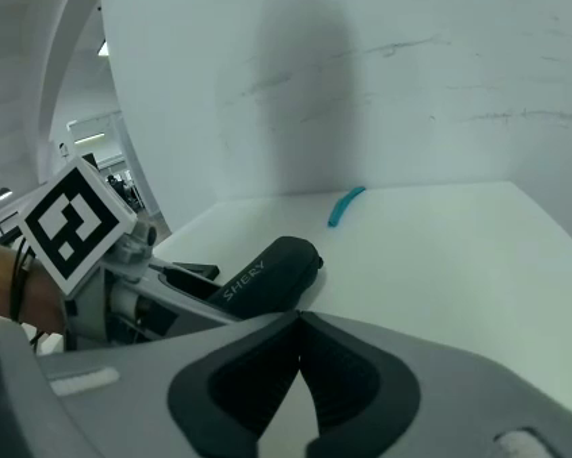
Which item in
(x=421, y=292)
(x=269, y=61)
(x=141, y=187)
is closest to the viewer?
(x=421, y=292)

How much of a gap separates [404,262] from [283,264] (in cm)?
15.7

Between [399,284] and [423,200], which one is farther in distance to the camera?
[423,200]

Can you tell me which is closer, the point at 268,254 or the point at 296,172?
the point at 268,254

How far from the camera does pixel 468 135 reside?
0.937 feet

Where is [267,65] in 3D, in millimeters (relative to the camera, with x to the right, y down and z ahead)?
(-48, -363, 379)

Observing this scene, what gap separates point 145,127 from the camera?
637 millimetres

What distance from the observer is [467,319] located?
141 mm

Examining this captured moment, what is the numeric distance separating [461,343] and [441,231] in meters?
0.168

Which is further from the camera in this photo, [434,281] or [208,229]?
[208,229]

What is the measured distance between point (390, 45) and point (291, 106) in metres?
0.238

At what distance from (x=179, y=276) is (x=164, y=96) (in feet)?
2.111

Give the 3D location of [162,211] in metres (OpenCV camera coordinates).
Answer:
(-0.543, -0.072, 0.835)

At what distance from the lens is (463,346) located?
0.125 meters

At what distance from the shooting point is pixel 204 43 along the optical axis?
0.397 m

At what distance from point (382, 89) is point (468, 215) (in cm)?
27.8

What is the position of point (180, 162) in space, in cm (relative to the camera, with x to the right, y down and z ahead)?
(-36.2, -22.1, 64.1)

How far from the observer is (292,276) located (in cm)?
17.9

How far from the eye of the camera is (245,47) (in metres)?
0.372

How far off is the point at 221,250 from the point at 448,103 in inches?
20.45

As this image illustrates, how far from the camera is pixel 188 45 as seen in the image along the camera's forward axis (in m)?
0.412

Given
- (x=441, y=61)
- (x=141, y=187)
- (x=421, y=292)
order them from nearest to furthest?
(x=421, y=292)
(x=441, y=61)
(x=141, y=187)

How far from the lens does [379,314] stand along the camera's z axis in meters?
0.187
